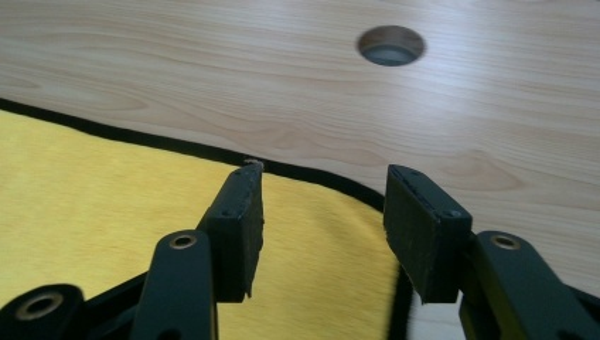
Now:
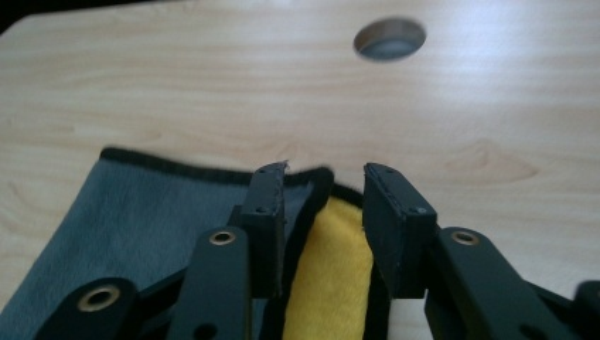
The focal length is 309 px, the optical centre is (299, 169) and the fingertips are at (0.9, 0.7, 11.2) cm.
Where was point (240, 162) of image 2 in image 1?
[236, 143]
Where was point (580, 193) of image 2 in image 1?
[560, 207]
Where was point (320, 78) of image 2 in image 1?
[321, 72]
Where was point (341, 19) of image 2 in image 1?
[342, 18]
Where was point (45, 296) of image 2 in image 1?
out of view
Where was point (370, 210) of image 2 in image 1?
[394, 211]
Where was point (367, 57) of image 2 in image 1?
[367, 59]
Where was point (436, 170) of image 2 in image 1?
[433, 173]
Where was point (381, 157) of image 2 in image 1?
[381, 156]
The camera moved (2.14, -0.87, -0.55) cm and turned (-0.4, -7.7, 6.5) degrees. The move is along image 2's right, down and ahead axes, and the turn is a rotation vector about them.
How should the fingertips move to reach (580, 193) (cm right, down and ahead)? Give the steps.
Match in image 1: (560, 207)
Lens distortion: small
Without the rotation = (560, 207) rotated by (0.4, 7.7, -6.5) degrees = (644, 173)
Disparity in x = 644 - 580 = 64 px
Pixels from centre = 644 - 299 = 345 px
Depth = (focal length × move right - pixels from centre × move ahead) / disparity = (309 × 2.14 - 345 × (-0.55)) / 64 = (661.26 - (-189.75)) / 64 = 851.01 / 64 = 13.3 cm
Right of the camera ≈ 12.3 cm
Down from the camera ≈ 1.0 cm
Offset = (right, down, depth) - fingertips = (12.3, 1.0, 13.3) - (0.9, 0.7, 11.2) = (11.4, 0.3, 2.1) cm
Would closing now pinch that exact spot? no
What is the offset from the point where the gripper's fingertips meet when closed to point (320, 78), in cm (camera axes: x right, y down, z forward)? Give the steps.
Match in image 1: (321, 72)
Lens distortion: small
Without the rotation = (321, 72) rotated by (0.4, 7.7, -6.5) degrees = (352, 64)
Disparity in x = 352 - 320 = 32 px
Pixels from centre = 352 - 299 = 53 px
Depth = (focal length × move right - pixels from centre × move ahead) / disparity = (309 × 2.14 - 53 × (-0.55)) / 32 = (661.26 - (-29.15)) / 32 = 690.41 / 32 = 21.6 cm
Right of the camera = (x - centre x) × depth / focal length = (320 - 299) × 21.6 / 309 = 1.5 cm
Down from the camera = (y - centre y) × depth / focal length = (78 - 169) × 21.6 / 309 = -6.4 cm
Offset = (right, down, depth) - fingertips = (1.5, -6.4, 21.6) - (0.9, 0.7, 11.2) = (0.6, -7.1, 10.4) cm
Would closing now pinch that exact spot? no
